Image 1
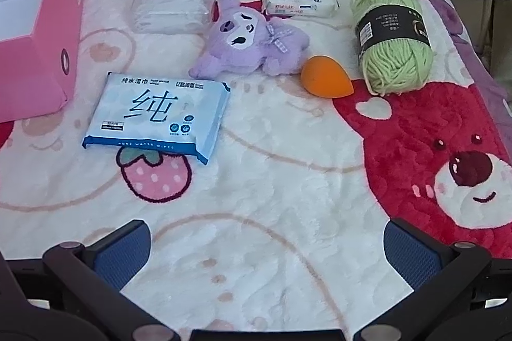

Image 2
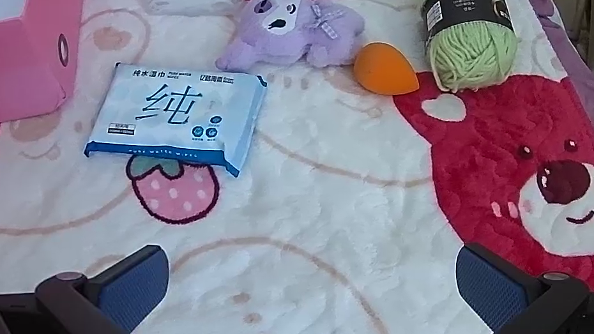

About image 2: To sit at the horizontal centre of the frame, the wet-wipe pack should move right.
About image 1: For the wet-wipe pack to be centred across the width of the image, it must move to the right.
